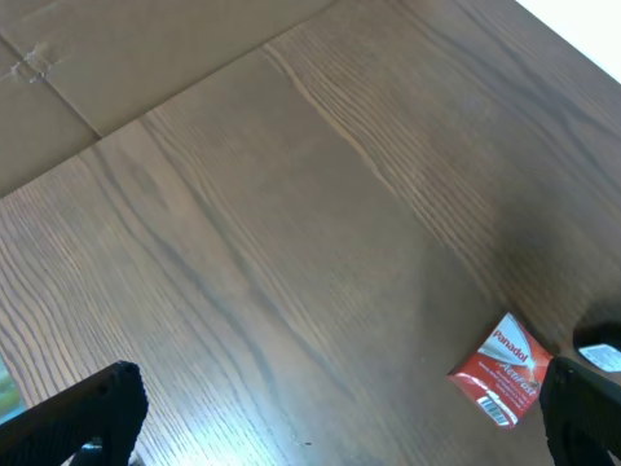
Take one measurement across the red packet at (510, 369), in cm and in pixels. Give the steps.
Physical span ≈ 8.2 cm
Endpoints: (478, 404), (536, 342)
Span in pixels = √((536 − 478)² + (404 − 342)²) = 85 px
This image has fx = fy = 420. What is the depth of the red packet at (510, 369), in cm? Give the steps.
Distance = focal length × physical span / span in pixels = 420 × 8.2 / 85 = 40.5 cm
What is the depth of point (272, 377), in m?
0.432
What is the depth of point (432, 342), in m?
0.444
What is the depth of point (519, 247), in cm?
48.1
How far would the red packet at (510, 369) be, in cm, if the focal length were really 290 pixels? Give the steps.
Distance = focal length × physical span / span in pixels = 290 × 8.2 / 85 = 28.0 cm
